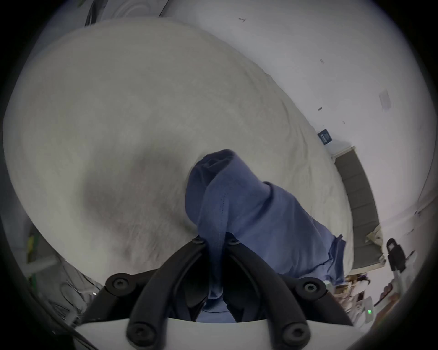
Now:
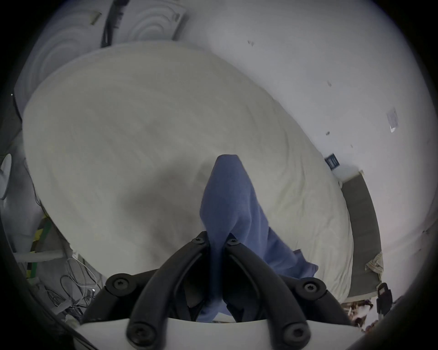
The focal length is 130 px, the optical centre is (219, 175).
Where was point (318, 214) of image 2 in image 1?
[320, 183]
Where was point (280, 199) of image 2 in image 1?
[288, 162]
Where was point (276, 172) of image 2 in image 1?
[280, 135]
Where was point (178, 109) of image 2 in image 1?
[171, 66]
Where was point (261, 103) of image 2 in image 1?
[253, 73]
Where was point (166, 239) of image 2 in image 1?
[165, 207]
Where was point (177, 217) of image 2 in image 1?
[179, 176]
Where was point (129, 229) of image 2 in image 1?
[111, 199]
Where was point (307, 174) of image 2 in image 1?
[305, 142]
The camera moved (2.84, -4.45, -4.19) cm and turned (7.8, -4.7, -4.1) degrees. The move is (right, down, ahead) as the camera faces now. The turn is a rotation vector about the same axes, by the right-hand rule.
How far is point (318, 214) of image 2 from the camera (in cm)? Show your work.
Match in image 1: (320, 183)
Lens distortion: too large to triangulate
Depth by eye: about 41.7 cm
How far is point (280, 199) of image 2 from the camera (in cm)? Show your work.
Match in image 1: (288, 162)
Lens distortion: too large to triangulate
Depth by eye: about 31.1 cm
